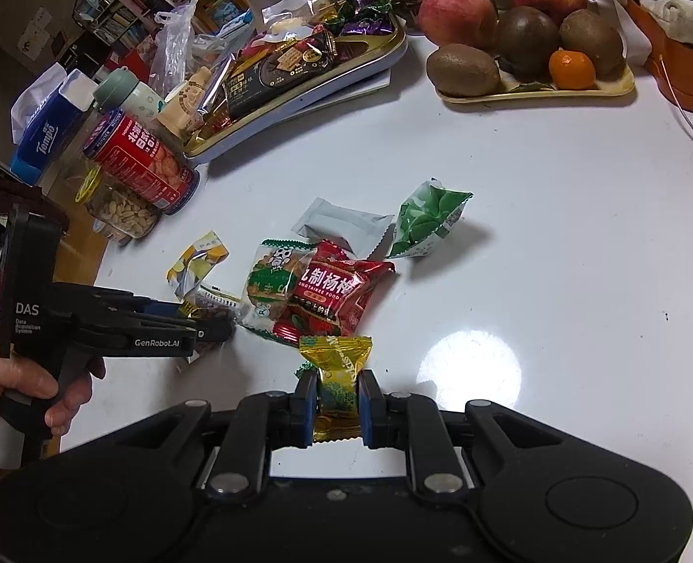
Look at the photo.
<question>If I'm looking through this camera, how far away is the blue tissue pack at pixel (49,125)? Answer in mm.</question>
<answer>Somewhere near 344 mm.</answer>
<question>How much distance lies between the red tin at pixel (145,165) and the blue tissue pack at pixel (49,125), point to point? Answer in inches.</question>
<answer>I'd say 7.1 in.</answer>
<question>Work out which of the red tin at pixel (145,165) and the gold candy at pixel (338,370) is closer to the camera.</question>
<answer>That's the gold candy.</answer>
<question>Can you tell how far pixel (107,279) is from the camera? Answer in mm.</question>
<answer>About 493 mm from the camera.</answer>
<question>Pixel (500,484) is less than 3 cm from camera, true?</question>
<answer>No.</answer>
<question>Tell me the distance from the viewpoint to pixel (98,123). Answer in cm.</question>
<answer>Its depth is about 36.9 cm.</answer>
